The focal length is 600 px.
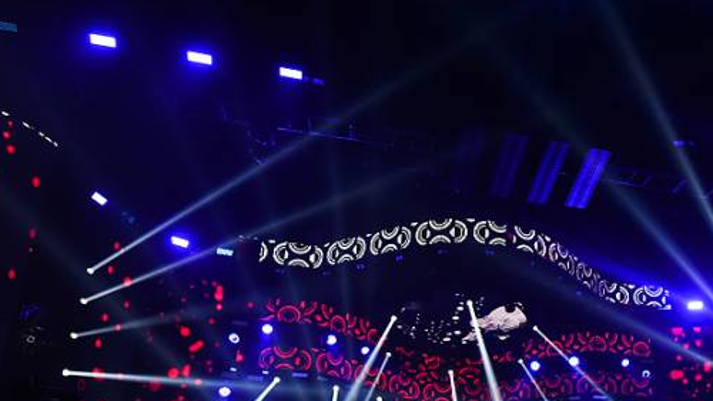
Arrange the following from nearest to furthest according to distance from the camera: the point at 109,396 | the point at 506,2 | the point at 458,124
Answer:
the point at 506,2
the point at 458,124
the point at 109,396

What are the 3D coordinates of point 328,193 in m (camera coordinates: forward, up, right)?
(13.05, 0.13, -0.54)

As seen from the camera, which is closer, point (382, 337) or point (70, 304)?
point (70, 304)

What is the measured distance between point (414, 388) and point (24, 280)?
9.82 meters

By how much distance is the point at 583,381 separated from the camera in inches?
593

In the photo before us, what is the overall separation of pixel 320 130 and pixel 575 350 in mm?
9219

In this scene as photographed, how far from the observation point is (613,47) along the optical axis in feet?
23.5

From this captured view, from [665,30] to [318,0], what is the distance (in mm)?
4174

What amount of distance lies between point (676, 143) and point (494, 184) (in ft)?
10.5

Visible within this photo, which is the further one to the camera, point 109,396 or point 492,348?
point 492,348

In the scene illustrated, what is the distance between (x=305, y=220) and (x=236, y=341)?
11.0ft

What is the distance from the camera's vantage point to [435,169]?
10767 millimetres

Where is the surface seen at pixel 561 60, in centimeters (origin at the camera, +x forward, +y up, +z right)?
(745, 177, 262)

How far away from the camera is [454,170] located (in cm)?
1050

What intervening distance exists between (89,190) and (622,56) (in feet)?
27.0

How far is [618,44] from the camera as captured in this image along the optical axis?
7.15 metres

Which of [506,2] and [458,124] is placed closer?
[506,2]

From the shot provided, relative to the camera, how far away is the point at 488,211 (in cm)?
1256

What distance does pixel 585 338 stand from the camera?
14506 millimetres

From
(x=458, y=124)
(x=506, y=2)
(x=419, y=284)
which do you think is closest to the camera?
(x=506, y=2)

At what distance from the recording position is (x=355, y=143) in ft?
34.3

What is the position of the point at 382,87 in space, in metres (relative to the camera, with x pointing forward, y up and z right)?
(8.16, 1.50, 0.39)

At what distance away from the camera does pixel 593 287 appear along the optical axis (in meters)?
13.3
